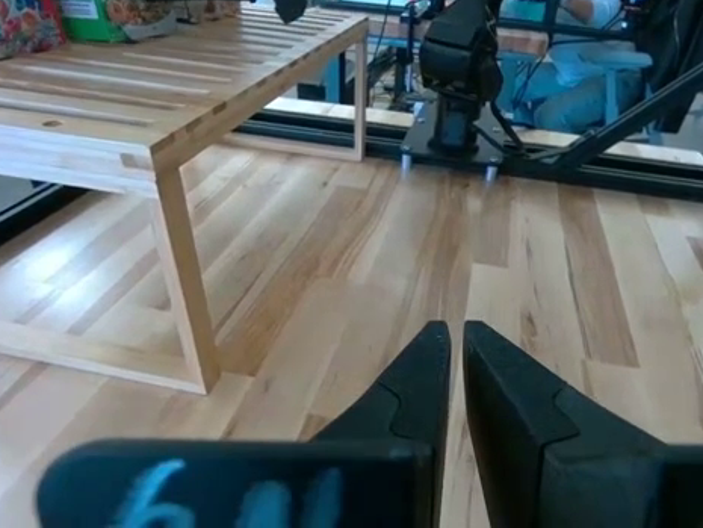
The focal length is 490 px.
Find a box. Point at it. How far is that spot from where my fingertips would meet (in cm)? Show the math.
Where the fingertips would meet: pixel (461, 345), depth ≈ 11.0 cm
Box: pixel (108, 15), depth ≈ 34.0 cm
Ahead = object depth - fingertip depth = 34.0 - 11.0 = 23.0 cm
Right of the fingertips ≈ -22.7 cm
Down from the fingertips ≈ -19.0 cm
Straight-line distance = √(ahead² + right² + down²) = √(23.0² + (-22.7)² + (-19.0)²) = 37.5 cm
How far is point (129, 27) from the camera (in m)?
0.36
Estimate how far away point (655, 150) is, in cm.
69.8
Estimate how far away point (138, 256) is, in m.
0.43
